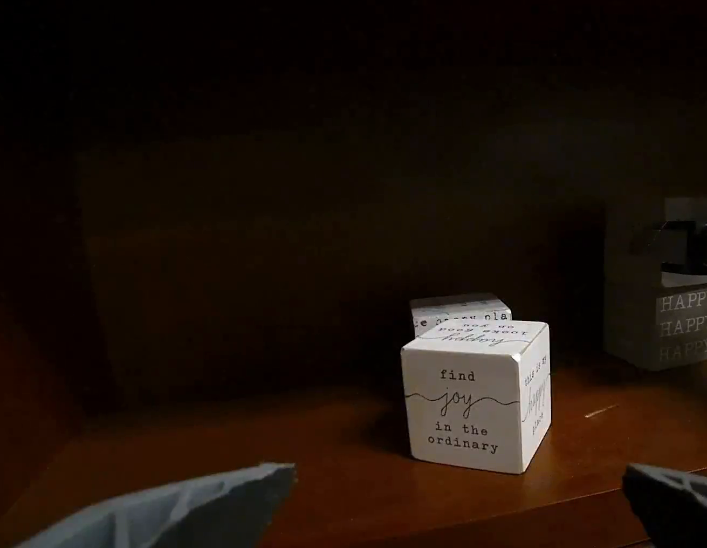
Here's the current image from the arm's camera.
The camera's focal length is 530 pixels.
Q: What distance separates pixel (473, 102) from the camera? (Unit: mm)
A: 517 millimetres.
Q: how far away is pixel (497, 515) from the camera in this shot
(Unit: mm)
A: 252 millimetres.
Q: Pixel (536, 377) — depth? (Unit: mm)
A: 308 millimetres.
